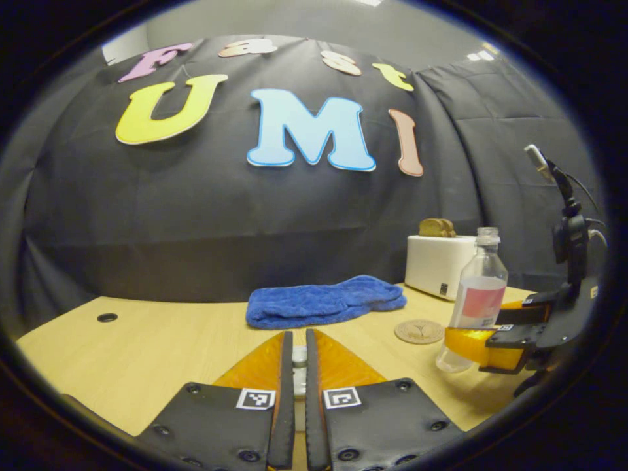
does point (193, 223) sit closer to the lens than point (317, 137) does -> Yes
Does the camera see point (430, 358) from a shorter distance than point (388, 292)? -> Yes
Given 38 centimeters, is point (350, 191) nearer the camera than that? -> No
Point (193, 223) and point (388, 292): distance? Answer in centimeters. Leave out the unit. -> 51.8
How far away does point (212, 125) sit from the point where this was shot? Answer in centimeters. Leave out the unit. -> 45.6
